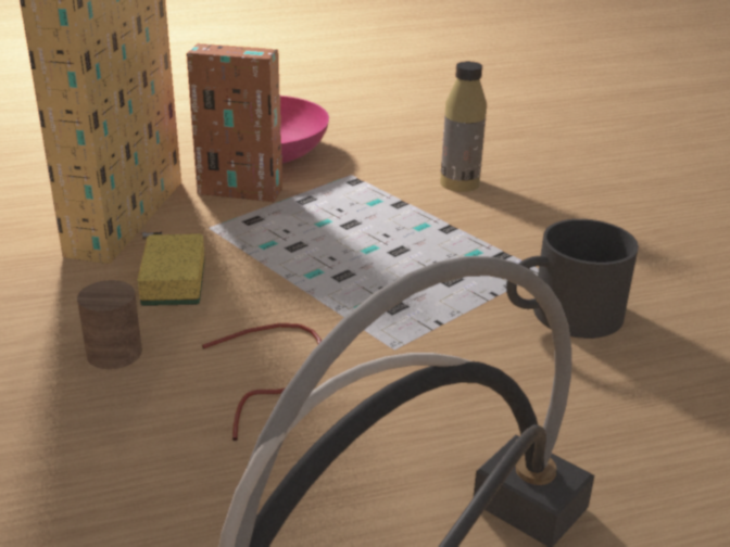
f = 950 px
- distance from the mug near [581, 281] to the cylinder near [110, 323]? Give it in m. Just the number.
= 0.411
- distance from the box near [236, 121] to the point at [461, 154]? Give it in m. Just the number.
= 0.261
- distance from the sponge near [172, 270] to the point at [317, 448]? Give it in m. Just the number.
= 0.464
